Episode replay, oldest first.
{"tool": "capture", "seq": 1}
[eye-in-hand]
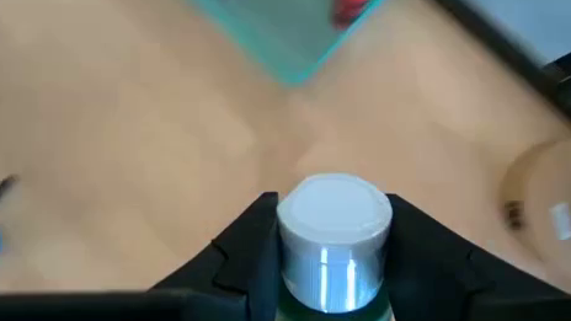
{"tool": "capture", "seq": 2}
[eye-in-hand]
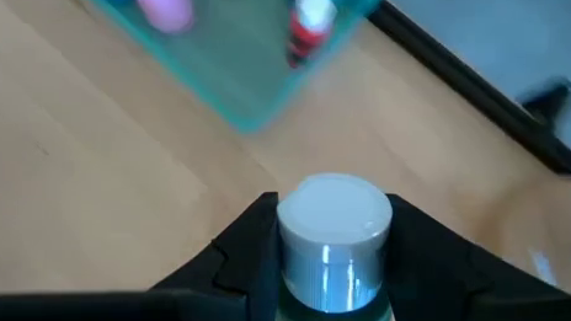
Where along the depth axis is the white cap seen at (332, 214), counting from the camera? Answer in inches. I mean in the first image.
3.5 inches.
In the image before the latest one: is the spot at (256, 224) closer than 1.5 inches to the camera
Nope.
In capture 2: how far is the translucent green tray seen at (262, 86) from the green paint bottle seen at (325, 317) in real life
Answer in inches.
12.6 inches.
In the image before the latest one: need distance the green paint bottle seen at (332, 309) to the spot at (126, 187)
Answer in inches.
13.7 inches.
